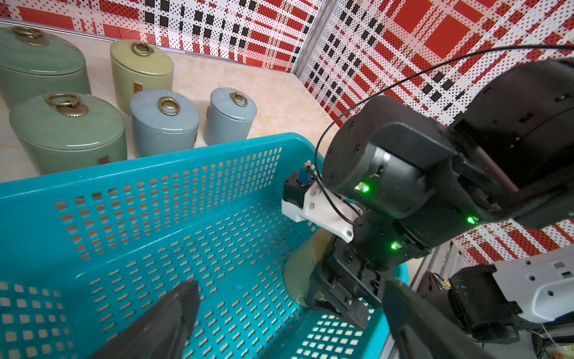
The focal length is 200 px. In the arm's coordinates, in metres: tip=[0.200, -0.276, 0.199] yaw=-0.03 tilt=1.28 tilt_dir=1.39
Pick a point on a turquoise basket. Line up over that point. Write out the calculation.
Turquoise basket: at (114, 231)
Spot straight below the gripper: (208, 346)
Gap right in the picture ≈ -0.124 m
Gap up in the picture ≈ 0.079 m
Picture right, in the arm's axes = (cos(yaw), sin(yaw)) = (cos(-0.03), sin(-0.03)) = (1.000, -0.030)
Picture up, in the arm's axes = (-sin(yaw), cos(yaw)) = (0.030, 1.000)
Move = gap right × picture right + gap up × picture up = -0.124 × (1.000, -0.030) + 0.079 × (0.030, 1.000) = (-0.122, 0.083) m
Target = tip + move = (0.200, -0.276) + (-0.122, 0.083) = (0.078, -0.193) m
Length of the move = √((-0.122)² + 0.083²) = 0.148 m
Lined up before the move (within 0.02 m)? 0.148 ≥ 0.02, so no
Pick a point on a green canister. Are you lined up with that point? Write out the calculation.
Green canister: at (142, 66)
Spot straight below the gripper: (208, 346)
Gap right in the picture ≈ -0.192 m
Gap up in the picture ≈ 0.284 m
Picture right, in the arm's axes = (cos(yaw), sin(yaw)) = (cos(-0.03), sin(-0.03)) = (1.000, -0.030)
Picture up, in the arm's axes = (-sin(yaw), cos(yaw)) = (0.030, 1.000)
Move = gap right × picture right + gap up × picture up = -0.192 × (1.000, -0.030) + 0.284 × (0.030, 1.000) = (-0.183, 0.290) m
Target = tip + move = (0.200, -0.276) + (-0.183, 0.290) = (0.017, 0.014) m
Length of the move = √((-0.183)² + 0.290²) = 0.343 m
Lined up (within 0.02 m)? 0.343 ≥ 0.02, so no
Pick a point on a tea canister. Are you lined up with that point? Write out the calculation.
Tea canister: at (50, 65)
Spot straight below the gripper: (208, 346)
Gap right in the picture ≈ -0.249 m
Gap up in the picture ≈ 0.213 m
Picture right, in the arm's axes = (cos(yaw), sin(yaw)) = (cos(-0.03), sin(-0.03)) = (1.000, -0.030)
Picture up, in the arm's axes = (-sin(yaw), cos(yaw)) = (0.030, 1.000)
Move = gap right × picture right + gap up × picture up = -0.249 × (1.000, -0.030) + 0.213 × (0.030, 1.000) = (-0.243, 0.220) m
Target = tip + move = (0.200, -0.276) + (-0.243, 0.220) = (-0.043, -0.056) m
Length of the move = √((-0.243)² + 0.220²) = 0.328 m
Lined up (within 0.02 m)? 0.328 ≥ 0.02, so no
